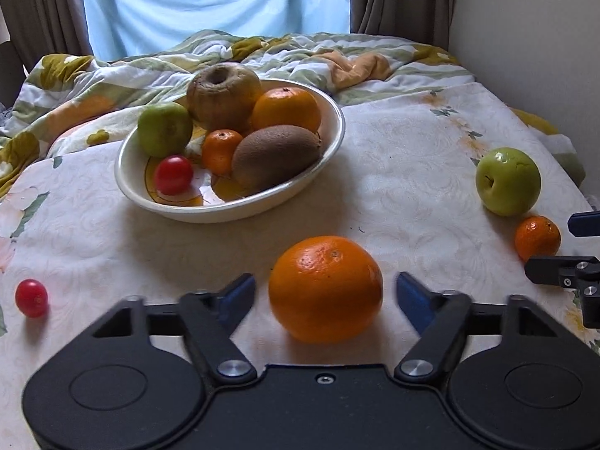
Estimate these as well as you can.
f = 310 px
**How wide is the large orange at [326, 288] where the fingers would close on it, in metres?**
0.052m

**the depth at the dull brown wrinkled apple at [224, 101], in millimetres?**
238mm

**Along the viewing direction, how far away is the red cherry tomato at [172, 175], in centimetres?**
21.0cm

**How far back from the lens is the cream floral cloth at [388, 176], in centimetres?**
24.7cm

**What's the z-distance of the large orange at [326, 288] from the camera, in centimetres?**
12.6cm

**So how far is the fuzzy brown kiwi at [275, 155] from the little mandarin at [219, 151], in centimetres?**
5.4cm

